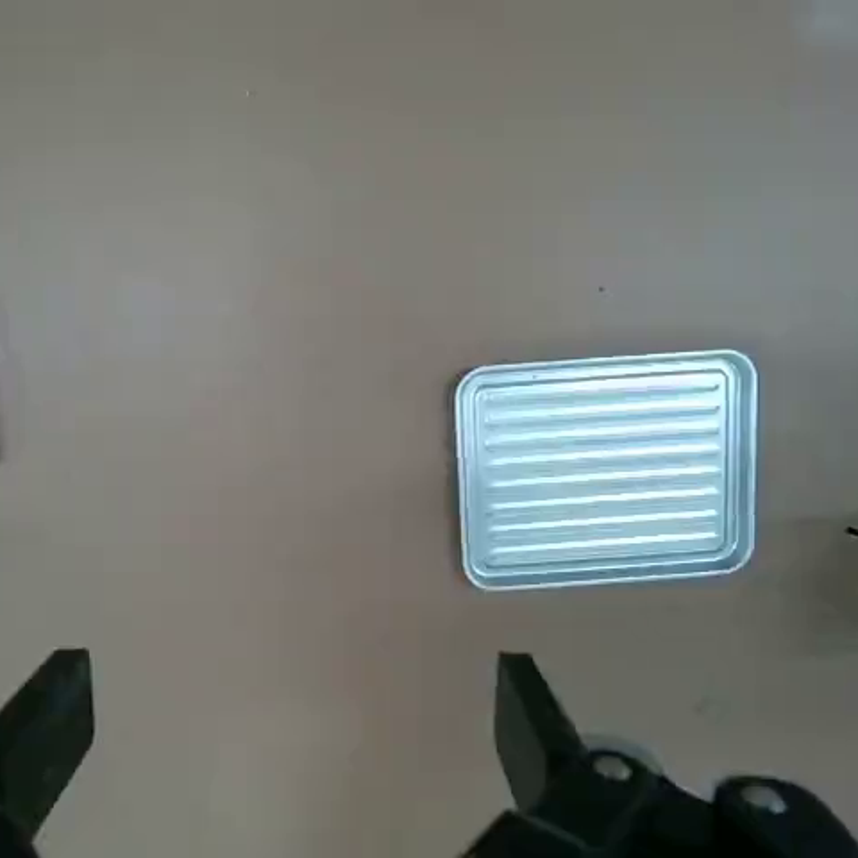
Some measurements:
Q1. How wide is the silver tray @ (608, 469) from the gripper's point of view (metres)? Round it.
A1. 0.26 m.

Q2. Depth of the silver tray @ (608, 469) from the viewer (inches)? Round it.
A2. 24 in.

